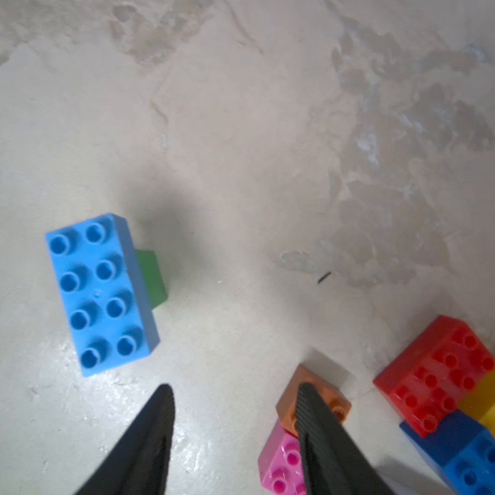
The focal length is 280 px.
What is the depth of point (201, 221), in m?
0.19
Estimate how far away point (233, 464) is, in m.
0.18
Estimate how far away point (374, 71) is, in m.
0.20
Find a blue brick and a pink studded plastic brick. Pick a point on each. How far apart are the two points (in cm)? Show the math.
Blue brick: pixel (460, 451), depth ≈ 15.0 cm
Pink studded plastic brick: pixel (279, 459), depth ≈ 16.5 cm
Gap across the image ≈ 9.7 cm
Depth gap = 16.5 − 15.0 = 1.5 cm
Straight-line distance = √(gap across the image² + depth gap²) = √(9.7² + 1.5²) = 9.8 cm
